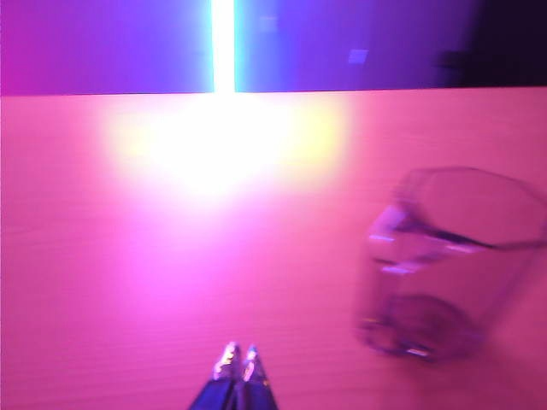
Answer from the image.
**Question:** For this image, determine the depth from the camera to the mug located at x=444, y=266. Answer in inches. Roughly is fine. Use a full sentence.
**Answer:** Measured from the camera, the mug located at x=444, y=266 is 7 inches away.

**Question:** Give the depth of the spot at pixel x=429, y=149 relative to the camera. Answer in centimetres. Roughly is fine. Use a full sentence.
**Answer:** The spot at pixel x=429, y=149 lies at roughly 50 centimetres from the camera.

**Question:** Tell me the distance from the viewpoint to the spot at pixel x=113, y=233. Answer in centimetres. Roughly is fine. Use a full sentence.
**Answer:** From the viewpoint of this photo, the spot at pixel x=113, y=233 is 35 centimetres away.

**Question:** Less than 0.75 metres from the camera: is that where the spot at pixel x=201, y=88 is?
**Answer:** No

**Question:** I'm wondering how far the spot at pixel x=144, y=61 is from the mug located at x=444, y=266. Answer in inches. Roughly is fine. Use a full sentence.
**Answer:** The actual distance between the mug located at x=444, y=266 and the spot at pixel x=144, y=61 is close to 71 inches.

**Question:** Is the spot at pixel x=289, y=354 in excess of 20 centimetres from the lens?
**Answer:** Yes

